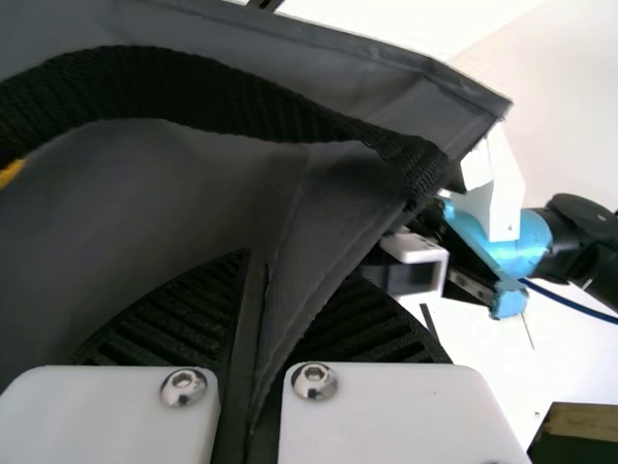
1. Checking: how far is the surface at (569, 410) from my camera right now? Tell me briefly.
About 222.8 cm from the camera.
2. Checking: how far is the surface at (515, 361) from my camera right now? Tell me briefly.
About 70.9 cm from the camera.
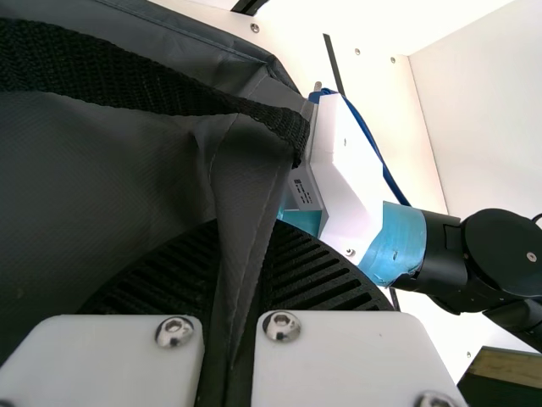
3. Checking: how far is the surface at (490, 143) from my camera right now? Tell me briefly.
About 65.3 cm from the camera.
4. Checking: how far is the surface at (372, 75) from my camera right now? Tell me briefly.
About 62.7 cm from the camera.
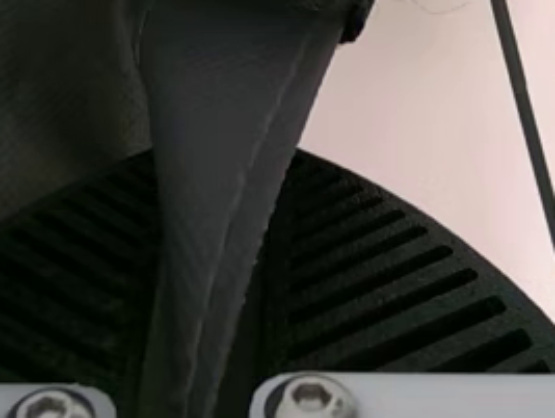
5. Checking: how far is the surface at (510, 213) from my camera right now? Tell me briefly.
About 52.1 cm from the camera.
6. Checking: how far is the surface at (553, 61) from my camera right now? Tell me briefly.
About 56.7 cm from the camera.
